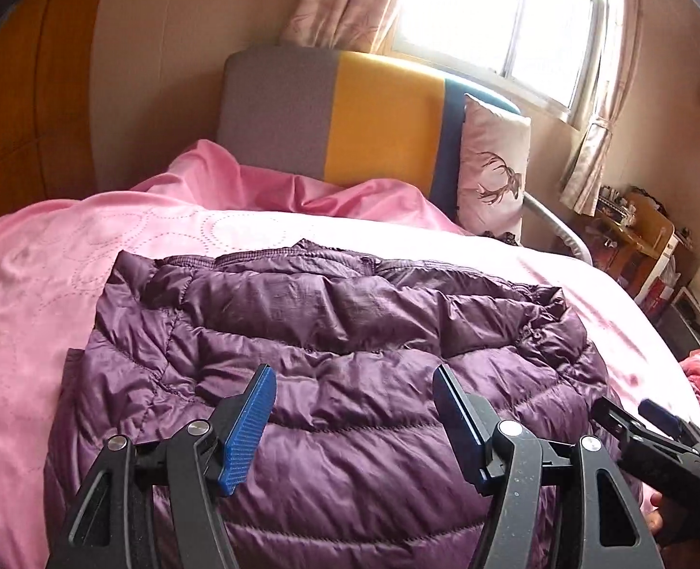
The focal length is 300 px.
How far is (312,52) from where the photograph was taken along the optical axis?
2.452ft

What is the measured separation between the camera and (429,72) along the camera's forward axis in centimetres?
83.3

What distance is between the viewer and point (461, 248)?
0.443m

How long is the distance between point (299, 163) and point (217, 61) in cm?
62.5

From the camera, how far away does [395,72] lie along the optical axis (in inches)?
31.63

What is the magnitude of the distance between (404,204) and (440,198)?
0.713 feet

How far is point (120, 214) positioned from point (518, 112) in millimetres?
1351

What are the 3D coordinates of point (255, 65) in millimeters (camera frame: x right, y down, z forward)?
(-308, -712, 738)

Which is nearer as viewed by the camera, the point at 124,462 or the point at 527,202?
the point at 124,462

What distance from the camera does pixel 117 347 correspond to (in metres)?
0.150

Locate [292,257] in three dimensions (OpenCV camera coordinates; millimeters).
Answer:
(-50, -24, 253)

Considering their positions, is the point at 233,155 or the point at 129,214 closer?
the point at 129,214

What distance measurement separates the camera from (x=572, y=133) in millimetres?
1195

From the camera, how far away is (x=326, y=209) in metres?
0.848

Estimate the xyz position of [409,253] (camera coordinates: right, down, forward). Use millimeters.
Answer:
(81, -43, 399)

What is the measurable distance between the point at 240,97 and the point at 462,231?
83.3 cm

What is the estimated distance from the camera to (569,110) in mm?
1164

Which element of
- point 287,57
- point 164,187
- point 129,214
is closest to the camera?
point 129,214

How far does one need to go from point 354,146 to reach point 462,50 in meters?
0.840

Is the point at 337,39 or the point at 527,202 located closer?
the point at 337,39

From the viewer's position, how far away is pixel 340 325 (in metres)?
0.195

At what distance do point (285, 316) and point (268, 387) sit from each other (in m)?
0.089

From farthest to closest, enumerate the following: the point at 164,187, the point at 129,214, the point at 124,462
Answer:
the point at 164,187
the point at 129,214
the point at 124,462
